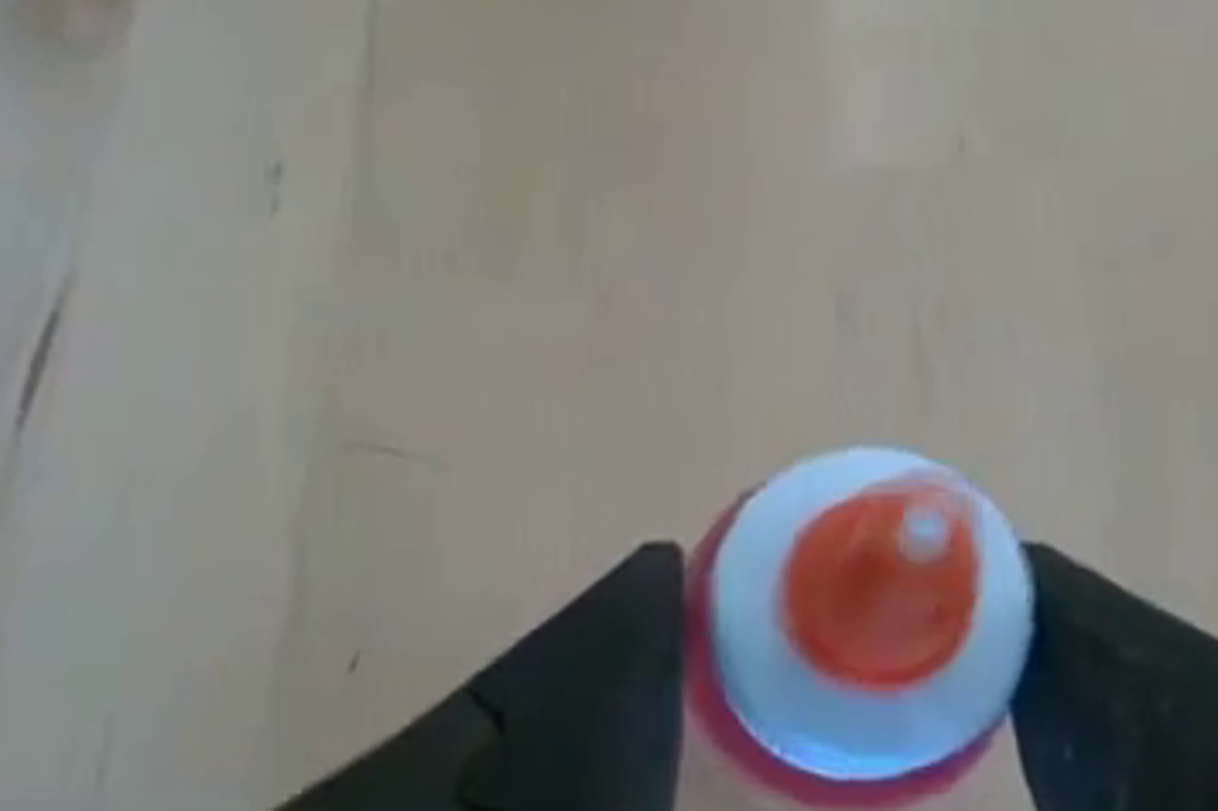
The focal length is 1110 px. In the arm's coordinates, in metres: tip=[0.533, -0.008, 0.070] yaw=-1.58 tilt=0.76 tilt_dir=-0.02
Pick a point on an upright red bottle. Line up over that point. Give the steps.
Upright red bottle: pixel (863, 624)
Spot straight below the gripper: (843, 605)
Gap right in the picture ≈ 0.000 m
Gap up in the picture ≈ -0.006 m
Picture right, in the arm's axes = (cos(yaw), sin(yaw)) = (cos(-1.58), sin(-1.58)) = (-0.009, -1.000)
Picture up, in the arm's axes = (-sin(yaw), cos(yaw)) = (1.000, -0.009)
Move = gap right * picture right + gap up * picture up = 0.000 * (-0.009, -1.000) + (-0.006) * (1.000, -0.009) = (-0.006, 0.000) m
Goal = tip + move = (0.533, -0.008) + (-0.006, 0.000) = (0.527, -0.008) m
Length of the move = sqrt((-0.006)^2 + 0.000^2) = 0.006 m
Lined up to begin with (within 0.02 m)? 0.006 < 0.02, so yes
